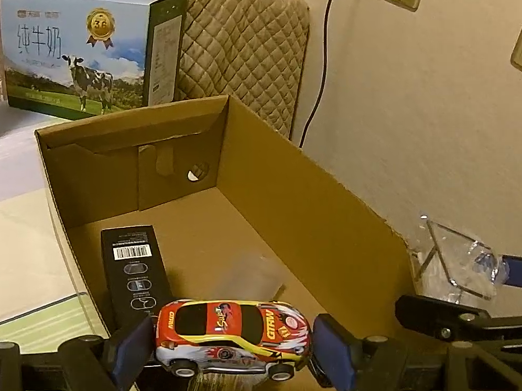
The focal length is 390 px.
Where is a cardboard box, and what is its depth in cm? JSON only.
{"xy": [92, 46], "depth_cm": 47.4}
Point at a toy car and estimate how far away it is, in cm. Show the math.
Location: (226, 337)
Edges: (156, 336), (309, 343)
Span in the image = sqrt((309 - 156)^2 + (343 - 336)^2) = 153 px
True span: about 5.6 cm
Distance from the camera = focal length * true span / span in the image = 390 * 5.6 / 153 = 14.3 cm
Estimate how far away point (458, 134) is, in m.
0.64
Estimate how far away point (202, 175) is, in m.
0.46
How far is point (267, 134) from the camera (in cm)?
37.4
